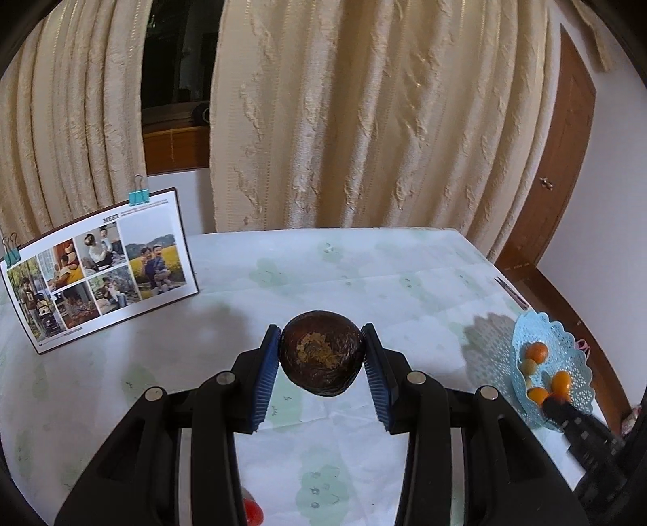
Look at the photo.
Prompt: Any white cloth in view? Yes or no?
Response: yes

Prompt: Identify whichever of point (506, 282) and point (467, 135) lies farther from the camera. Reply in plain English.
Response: Point (467, 135).

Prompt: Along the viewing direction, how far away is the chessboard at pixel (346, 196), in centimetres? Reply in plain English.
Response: I don't see any chessboard in this image.

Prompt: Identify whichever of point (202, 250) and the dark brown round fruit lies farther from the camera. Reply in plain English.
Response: That would be point (202, 250).

